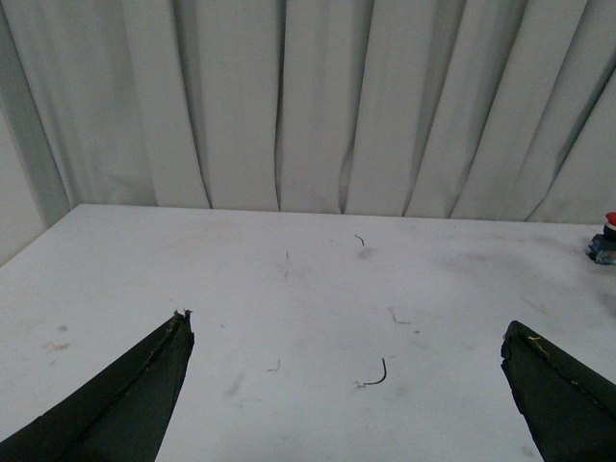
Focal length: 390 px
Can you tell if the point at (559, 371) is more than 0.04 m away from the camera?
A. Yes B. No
A
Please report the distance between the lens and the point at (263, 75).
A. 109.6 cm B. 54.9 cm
B
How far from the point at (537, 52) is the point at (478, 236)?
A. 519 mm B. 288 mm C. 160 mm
B
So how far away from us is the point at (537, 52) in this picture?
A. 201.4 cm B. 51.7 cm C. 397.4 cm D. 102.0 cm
B
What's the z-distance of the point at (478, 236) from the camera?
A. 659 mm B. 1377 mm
A
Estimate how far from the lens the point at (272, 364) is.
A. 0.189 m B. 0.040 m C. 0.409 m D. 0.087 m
C
